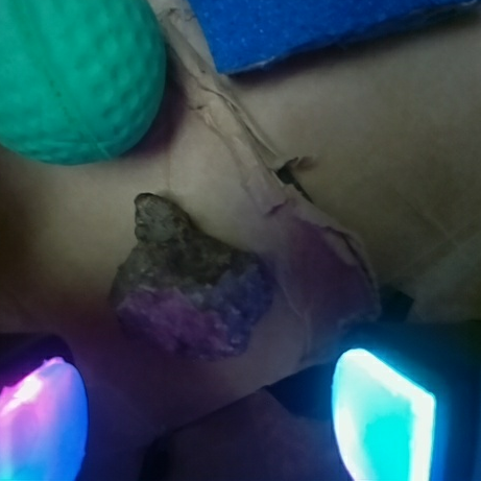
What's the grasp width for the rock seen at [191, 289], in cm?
About 3 cm across.
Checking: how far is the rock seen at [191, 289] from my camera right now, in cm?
7 cm.
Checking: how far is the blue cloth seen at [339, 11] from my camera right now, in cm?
Somewhere near 6 cm.
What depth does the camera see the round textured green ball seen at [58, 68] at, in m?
I'd say 0.05 m.
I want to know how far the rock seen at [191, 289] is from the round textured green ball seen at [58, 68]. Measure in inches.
2 in
